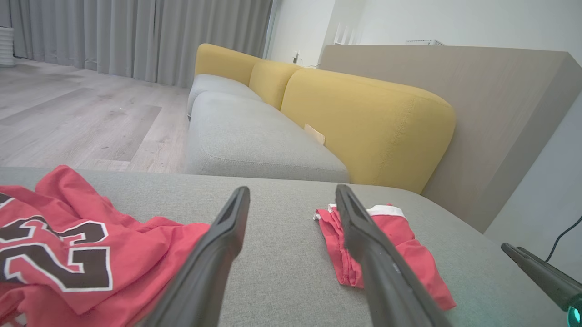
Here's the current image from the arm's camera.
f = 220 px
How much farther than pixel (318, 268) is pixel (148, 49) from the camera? It's 263.9 cm farther away.
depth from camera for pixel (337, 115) 103.4 cm, roughly.
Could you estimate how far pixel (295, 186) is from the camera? Roughly 49.4 cm from the viewpoint.
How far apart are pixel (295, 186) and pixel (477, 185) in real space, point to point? 71.3 cm
